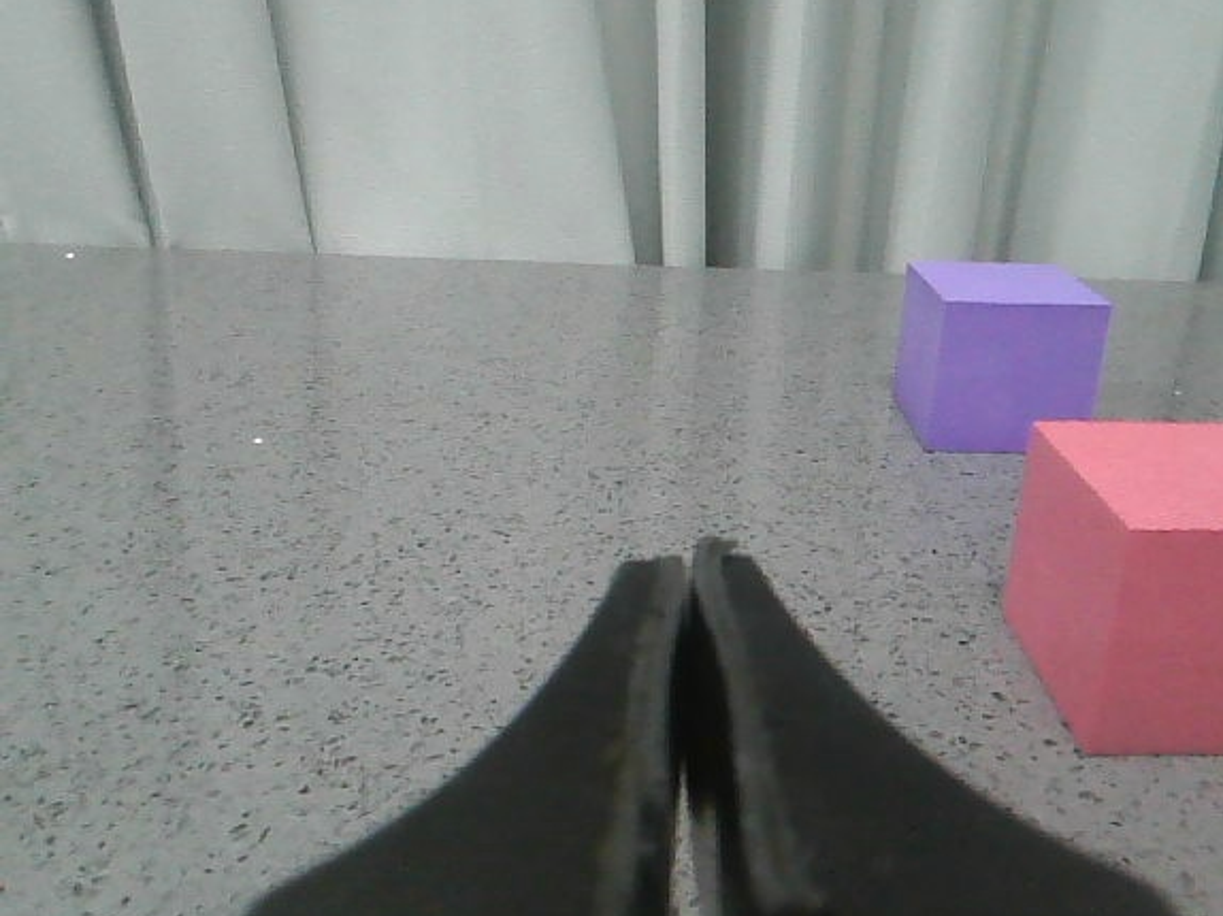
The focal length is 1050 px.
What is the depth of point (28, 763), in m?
0.23
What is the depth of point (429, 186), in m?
0.64
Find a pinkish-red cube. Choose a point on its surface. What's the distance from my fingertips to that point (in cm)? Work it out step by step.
Where the fingertips would meet: pixel (680, 685), depth ~ 11.6 cm
Pinkish-red cube: pixel (1185, 589), depth ~ 22.8 cm
Forward = object depth - fingertip depth = 22.8 - 11.6 = 11.2 cm
Right of the fingertips ~ 10.8 cm
Down from the fingertips ~ 1.1 cm
Total distance = sqrt(forward**2 + right**2 + down**2) = sqrt(11.2**2 + 10.8**2 + 1.1**2) = 15.6 cm
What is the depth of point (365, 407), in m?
0.43
